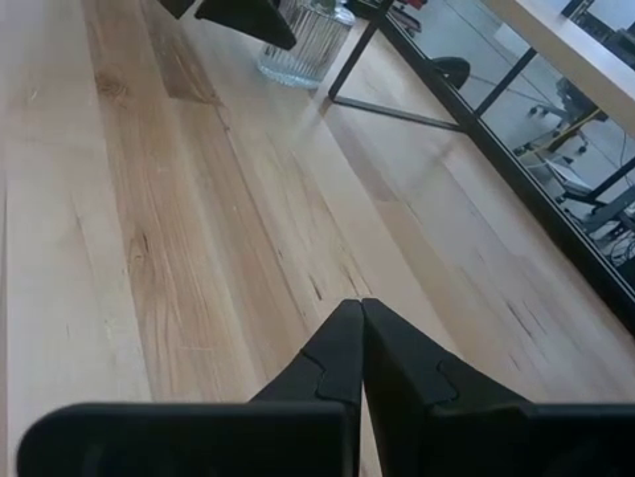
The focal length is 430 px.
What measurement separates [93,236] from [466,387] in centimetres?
17.8

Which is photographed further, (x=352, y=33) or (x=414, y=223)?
(x=352, y=33)

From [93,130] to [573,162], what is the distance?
3809 mm

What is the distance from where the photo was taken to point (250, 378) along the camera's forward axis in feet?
0.598

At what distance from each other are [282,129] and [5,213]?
0.194 metres

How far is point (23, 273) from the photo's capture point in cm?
16.6

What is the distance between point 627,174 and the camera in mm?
2783

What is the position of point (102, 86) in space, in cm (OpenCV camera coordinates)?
(-13.0, -9.2, 25.9)

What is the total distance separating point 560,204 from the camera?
0.445 m

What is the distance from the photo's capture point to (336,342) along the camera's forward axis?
7.9 centimetres

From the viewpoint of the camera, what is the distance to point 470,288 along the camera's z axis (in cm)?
30.5

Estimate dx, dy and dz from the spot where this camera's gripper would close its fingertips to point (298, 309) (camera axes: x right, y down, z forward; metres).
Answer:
(-0.021, 0.017, 0.110)

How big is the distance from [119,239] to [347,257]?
0.128 meters

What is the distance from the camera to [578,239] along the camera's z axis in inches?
16.39

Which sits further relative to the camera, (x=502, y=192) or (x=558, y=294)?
(x=502, y=192)

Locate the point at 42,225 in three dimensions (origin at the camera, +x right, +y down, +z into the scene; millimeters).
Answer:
(-117, -5, 182)

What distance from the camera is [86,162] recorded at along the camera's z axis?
0.216 m

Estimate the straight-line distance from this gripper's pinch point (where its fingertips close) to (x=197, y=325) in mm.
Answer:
101

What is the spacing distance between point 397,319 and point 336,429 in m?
0.058

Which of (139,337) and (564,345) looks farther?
(564,345)

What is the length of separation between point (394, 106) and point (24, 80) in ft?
1.103

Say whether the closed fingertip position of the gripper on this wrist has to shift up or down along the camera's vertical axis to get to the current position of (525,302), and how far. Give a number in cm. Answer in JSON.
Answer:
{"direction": "down", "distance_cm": 3.0}

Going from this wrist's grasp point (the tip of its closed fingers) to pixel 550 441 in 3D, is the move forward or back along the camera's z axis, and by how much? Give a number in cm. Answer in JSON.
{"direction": "back", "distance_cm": 7.3}

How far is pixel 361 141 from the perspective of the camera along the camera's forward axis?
37.3 centimetres

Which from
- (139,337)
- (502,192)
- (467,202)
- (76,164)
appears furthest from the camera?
(502,192)

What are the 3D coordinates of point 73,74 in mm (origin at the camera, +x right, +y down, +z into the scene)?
(-145, -97, 254)

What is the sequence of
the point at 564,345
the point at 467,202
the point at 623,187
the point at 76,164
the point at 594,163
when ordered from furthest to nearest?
the point at 594,163 → the point at 623,187 → the point at 467,202 → the point at 564,345 → the point at 76,164
